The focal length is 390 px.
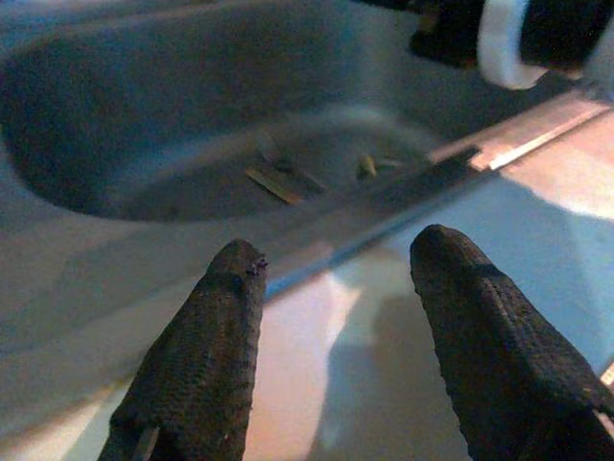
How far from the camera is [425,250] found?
0.306 feet

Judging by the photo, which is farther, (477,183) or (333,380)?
(477,183)

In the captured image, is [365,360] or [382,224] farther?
[382,224]

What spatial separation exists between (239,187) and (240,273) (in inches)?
16.10

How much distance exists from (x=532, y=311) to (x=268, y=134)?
1.666ft

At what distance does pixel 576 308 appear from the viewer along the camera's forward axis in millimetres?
124

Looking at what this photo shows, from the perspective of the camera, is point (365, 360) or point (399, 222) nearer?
point (365, 360)

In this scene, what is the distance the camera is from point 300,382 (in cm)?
10.4

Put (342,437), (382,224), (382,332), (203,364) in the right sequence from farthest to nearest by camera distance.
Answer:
(382,224) → (382,332) → (342,437) → (203,364)

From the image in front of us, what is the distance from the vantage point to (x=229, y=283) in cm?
7.6

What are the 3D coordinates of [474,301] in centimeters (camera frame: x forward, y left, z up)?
(7.1, -3.0, -1.2)

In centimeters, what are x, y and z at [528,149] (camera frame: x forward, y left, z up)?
(18.6, -10.5, 4.1)

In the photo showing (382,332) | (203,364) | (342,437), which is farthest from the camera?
(382,332)

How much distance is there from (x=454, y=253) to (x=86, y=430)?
9.3 centimetres

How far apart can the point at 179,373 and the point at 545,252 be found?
13.7 centimetres

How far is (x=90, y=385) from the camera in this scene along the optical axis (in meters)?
0.095

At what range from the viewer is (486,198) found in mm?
162

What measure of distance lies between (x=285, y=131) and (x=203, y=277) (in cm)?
49.8

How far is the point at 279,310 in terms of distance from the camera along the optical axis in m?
0.119

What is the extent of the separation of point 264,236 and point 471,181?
0.093 metres

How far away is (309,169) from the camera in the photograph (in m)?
0.517

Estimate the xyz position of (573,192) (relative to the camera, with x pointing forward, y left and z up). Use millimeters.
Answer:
(168, -115, 18)

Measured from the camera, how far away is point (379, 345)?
0.112 m
